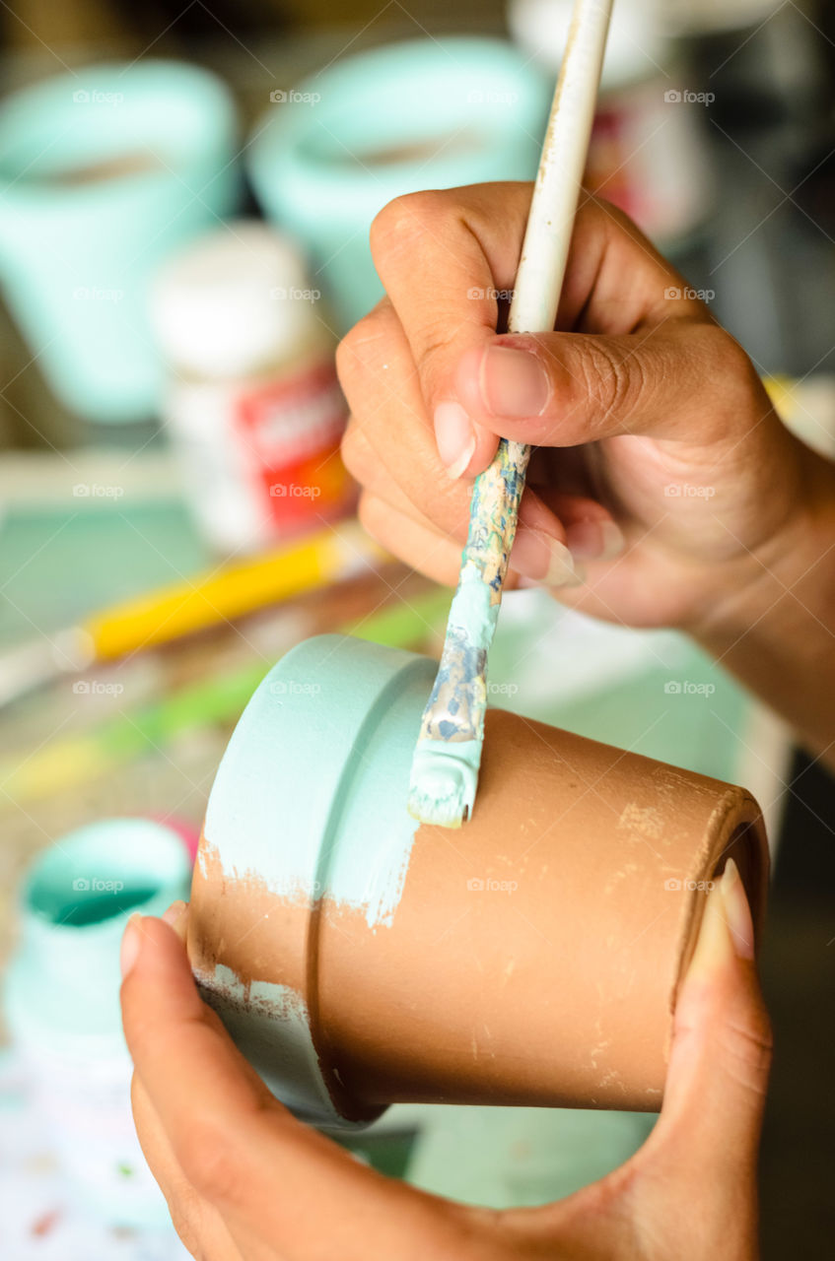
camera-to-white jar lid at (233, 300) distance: 17.4in
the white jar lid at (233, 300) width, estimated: 1.7in
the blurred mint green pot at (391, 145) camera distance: 19.9in
